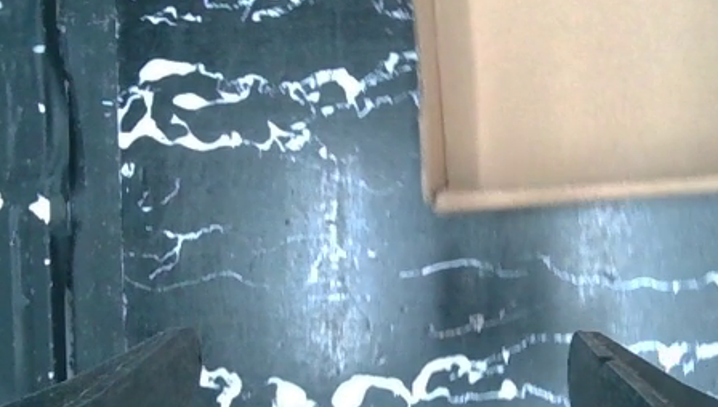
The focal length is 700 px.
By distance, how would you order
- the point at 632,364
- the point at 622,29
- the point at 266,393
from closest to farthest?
1. the point at 632,364
2. the point at 622,29
3. the point at 266,393

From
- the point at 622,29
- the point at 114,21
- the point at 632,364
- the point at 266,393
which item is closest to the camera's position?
the point at 632,364

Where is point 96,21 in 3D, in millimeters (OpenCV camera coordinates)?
(-119, -82, 336)

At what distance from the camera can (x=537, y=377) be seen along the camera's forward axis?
287 millimetres

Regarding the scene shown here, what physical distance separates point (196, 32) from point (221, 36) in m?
0.01

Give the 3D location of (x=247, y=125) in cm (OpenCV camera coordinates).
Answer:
(-4.8, -3.4, 31.7)

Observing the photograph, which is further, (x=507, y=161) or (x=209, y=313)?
(x=209, y=313)

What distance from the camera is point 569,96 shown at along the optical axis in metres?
0.29

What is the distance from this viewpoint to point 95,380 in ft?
0.37

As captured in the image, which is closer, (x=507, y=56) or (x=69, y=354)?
(x=507, y=56)

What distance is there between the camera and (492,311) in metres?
0.29

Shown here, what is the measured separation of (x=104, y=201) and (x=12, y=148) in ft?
0.18

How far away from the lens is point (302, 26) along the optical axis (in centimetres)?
31.3

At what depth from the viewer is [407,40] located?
303mm

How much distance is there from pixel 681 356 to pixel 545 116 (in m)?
0.12

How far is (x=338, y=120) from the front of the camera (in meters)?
0.31

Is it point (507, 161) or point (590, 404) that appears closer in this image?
point (590, 404)

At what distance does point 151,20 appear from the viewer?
328mm

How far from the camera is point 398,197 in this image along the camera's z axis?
0.30 meters

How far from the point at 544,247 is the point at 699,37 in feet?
0.34

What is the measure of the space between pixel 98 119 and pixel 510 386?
0.731ft

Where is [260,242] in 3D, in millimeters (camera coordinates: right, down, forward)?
(-43, 18, 314)

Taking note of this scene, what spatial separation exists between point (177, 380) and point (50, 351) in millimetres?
234
